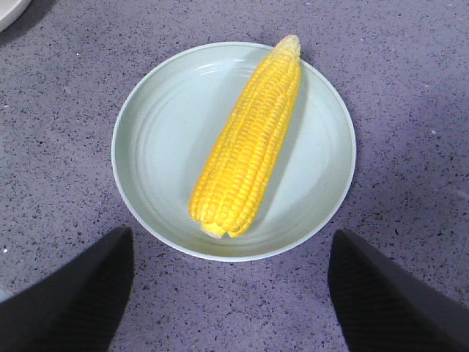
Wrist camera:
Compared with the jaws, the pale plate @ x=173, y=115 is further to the left in the image.
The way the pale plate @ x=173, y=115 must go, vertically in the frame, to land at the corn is down.
